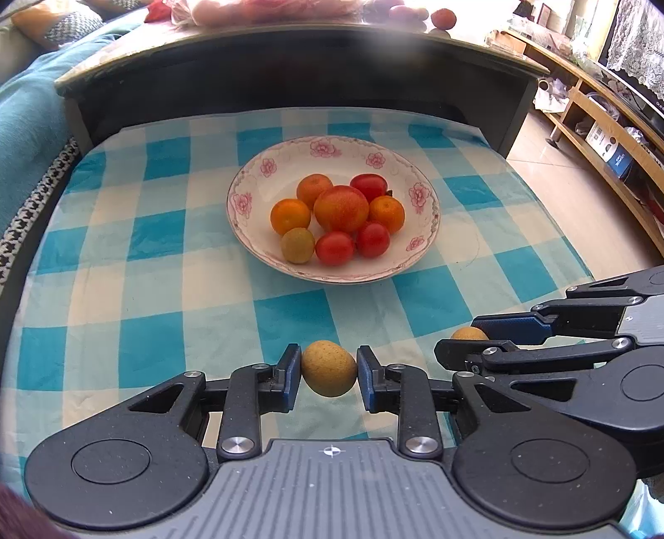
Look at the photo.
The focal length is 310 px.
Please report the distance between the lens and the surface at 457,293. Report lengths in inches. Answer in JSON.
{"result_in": 10}

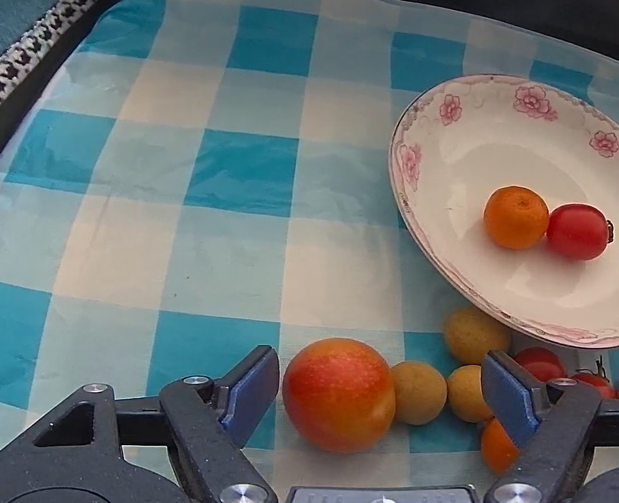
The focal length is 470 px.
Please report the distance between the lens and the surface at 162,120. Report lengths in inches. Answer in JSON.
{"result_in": 10}

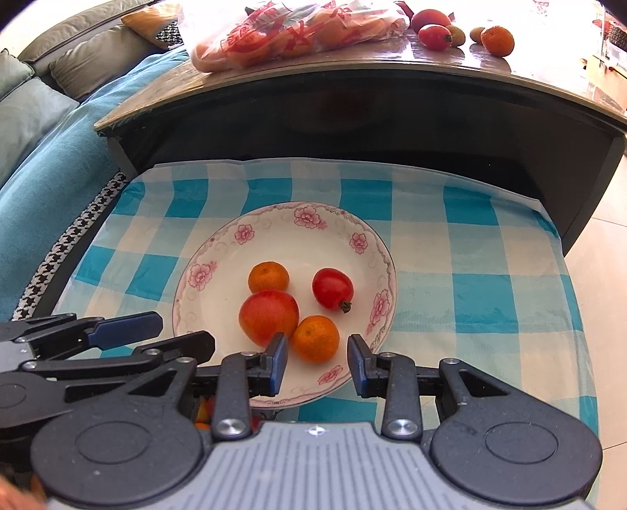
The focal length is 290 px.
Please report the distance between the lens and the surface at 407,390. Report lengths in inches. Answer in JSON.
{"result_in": 3}

